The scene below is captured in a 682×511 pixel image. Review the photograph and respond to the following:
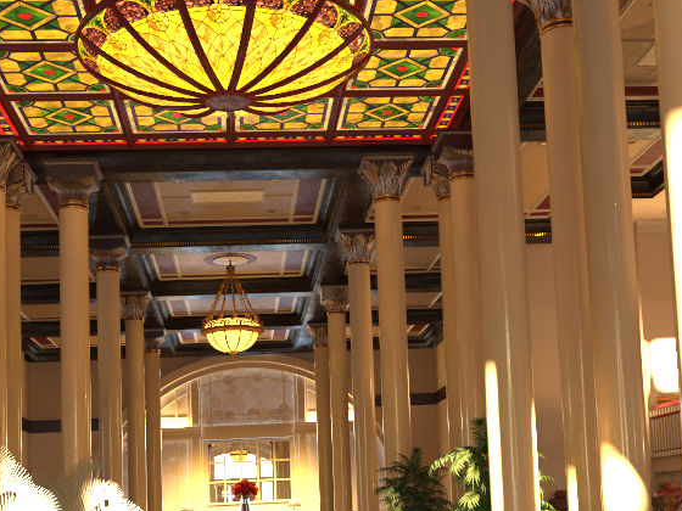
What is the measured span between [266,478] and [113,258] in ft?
44.1

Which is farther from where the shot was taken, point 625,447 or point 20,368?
point 20,368

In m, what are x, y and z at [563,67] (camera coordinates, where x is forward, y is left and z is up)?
(9.05, -1.82, 1.53)

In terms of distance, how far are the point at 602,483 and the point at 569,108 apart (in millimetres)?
3171

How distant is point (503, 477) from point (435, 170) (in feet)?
22.4

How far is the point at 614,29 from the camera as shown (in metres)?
8.26

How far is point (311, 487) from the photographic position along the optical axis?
28603 millimetres

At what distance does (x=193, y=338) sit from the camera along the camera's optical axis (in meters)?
28.0

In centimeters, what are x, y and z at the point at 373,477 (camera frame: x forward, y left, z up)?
(1619, -56, -345)

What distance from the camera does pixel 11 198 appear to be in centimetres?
1327

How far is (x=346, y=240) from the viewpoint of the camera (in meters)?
17.0

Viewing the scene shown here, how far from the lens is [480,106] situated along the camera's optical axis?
807 centimetres

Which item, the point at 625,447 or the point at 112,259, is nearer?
the point at 625,447

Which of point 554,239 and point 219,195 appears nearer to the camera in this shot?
point 554,239

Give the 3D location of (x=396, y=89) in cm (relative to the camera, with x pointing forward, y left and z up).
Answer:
(1247, -61, 186)

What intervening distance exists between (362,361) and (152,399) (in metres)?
9.07

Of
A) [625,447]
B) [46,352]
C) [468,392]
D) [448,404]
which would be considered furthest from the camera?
[46,352]

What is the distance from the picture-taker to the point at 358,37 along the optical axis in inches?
424

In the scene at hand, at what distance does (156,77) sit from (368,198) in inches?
213

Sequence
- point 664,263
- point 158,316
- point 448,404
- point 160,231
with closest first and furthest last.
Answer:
point 448,404, point 160,231, point 664,263, point 158,316

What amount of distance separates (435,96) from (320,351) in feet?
42.2

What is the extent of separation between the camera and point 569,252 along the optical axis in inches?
342

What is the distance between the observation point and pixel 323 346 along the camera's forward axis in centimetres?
2486
